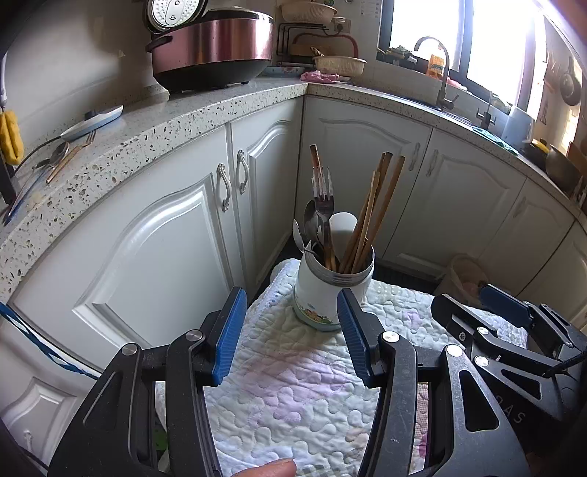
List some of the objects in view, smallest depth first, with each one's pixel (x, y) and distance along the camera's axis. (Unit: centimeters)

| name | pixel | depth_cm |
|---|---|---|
| metal fork | [323, 187] | 24.5 |
| white quilted mat | [292, 388] | 25.2 |
| wooden chopstick | [375, 179] | 25.4 |
| metal spoon | [310, 224] | 25.8 |
| white utensil canister | [317, 288] | 26.2 |
| wooden chopstick | [373, 230] | 26.7 |
| wooden chopstick | [330, 259] | 27.7 |
| wooden chopstick | [350, 250] | 28.4 |
| pink cloth | [316, 76] | 64.0 |
| beige plastic basket | [350, 66] | 74.2 |
| metal faucet | [441, 102] | 76.3 |

